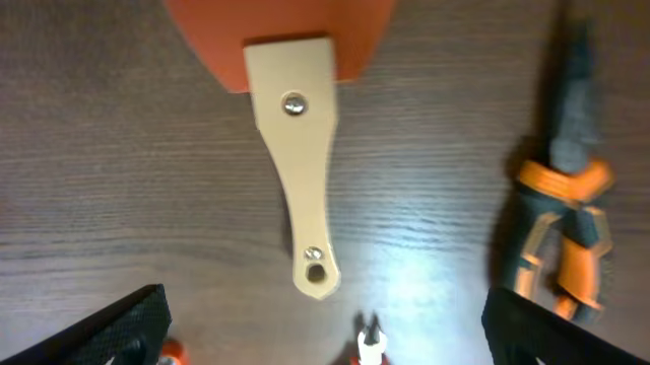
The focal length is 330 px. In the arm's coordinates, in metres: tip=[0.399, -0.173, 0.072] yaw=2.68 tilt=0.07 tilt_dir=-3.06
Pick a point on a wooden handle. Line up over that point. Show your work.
Wooden handle: pixel (289, 66)
Where the gripper would land: (314, 201)
Offset right in the picture ≈ -0.010 m
Offset up in the picture ≈ 0.061 m
Picture right, in the arm's axes = (cos(yaw), sin(yaw)) = (cos(2.68), sin(2.68)) = (-0.895, 0.445)
Picture up, in the arm's axes = (-sin(yaw), cos(yaw)) = (-0.445, -0.895)
Move = offset right × picture right + offset up × picture up = -0.010 × (-0.895, 0.445) + 0.061 × (-0.445, -0.895) = (-0.018, -0.059) m
Target = tip + move = (0.399, -0.173) + (-0.018, -0.059) = (0.381, -0.232) m
Length of the move = √((-0.018)² + (-0.059)²) = 0.062 m
Already lined up (within 0.02 m)? 0.062 ≥ 0.02, so no
